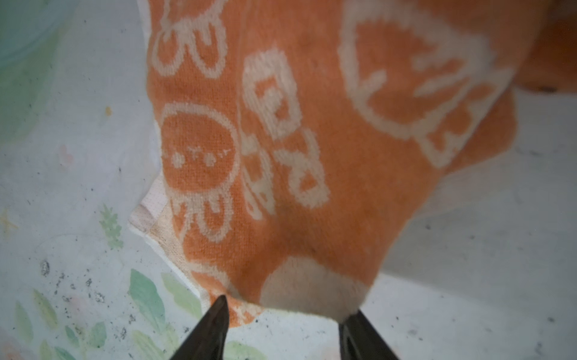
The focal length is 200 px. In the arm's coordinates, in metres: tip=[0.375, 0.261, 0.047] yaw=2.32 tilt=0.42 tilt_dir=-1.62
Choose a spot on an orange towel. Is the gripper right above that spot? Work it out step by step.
Orange towel: pixel (321, 104)
Where the gripper would land: (296, 268)
Gap right in the image: about 0.018 m
Gap up in the image: about 0.081 m
Image right, in the arm's axes = (cos(yaw), sin(yaw)) = (cos(2.32), sin(2.32)) = (-0.681, 0.732)
Image up, in the arm's axes = (-sin(yaw), cos(yaw)) = (-0.732, -0.681)
Move = gap right * image right + gap up * image up = 0.018 * (-0.681, 0.732) + 0.081 * (-0.732, -0.681) = (-0.072, -0.042) m
New position = tip + move = (0.375, 0.261) + (-0.072, -0.042) = (0.303, 0.219) m
Distance to move = sqrt((-0.072)^2 + (-0.042)^2) = 0.083 m
Lined up (within 0.02 m)? 0.083 >= 0.02, so no
